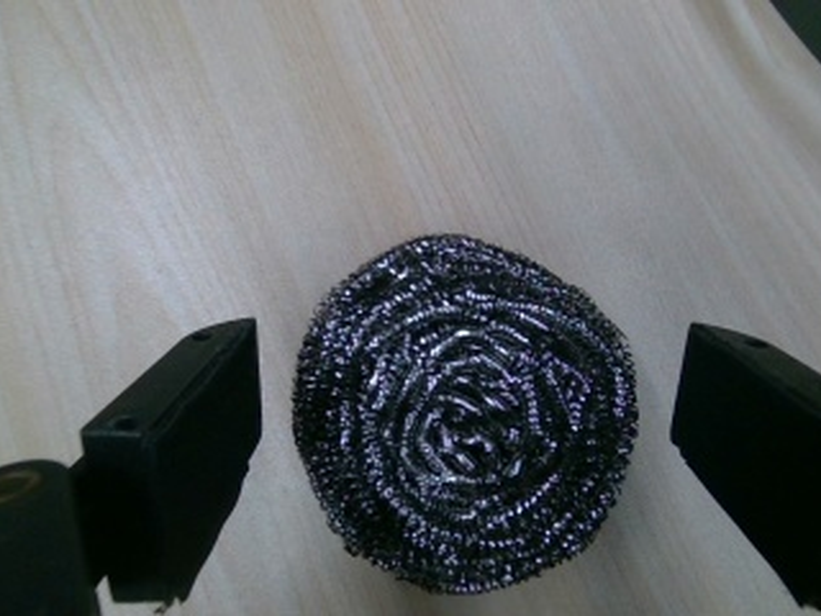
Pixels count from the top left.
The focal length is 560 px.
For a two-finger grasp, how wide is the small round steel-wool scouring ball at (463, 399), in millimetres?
Approx. 57 millimetres
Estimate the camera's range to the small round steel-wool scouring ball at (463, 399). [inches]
Approx. 3.4 inches
